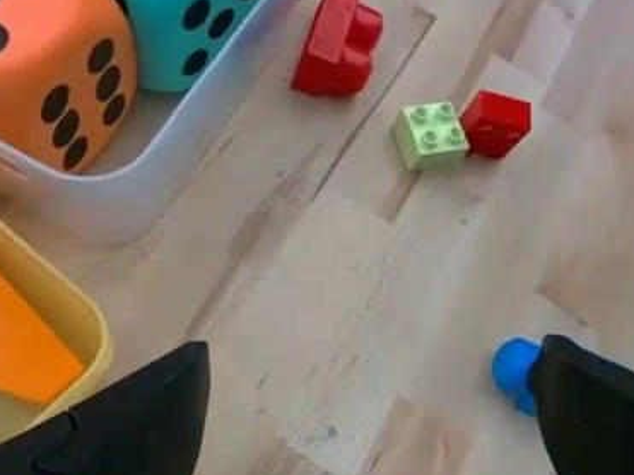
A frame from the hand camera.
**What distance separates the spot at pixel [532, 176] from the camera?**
Looks like 34.0 centimetres.

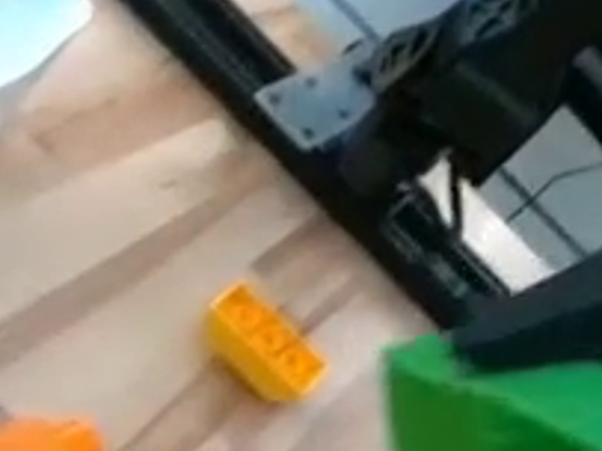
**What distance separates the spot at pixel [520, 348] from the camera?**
Looks like 12.6 centimetres.

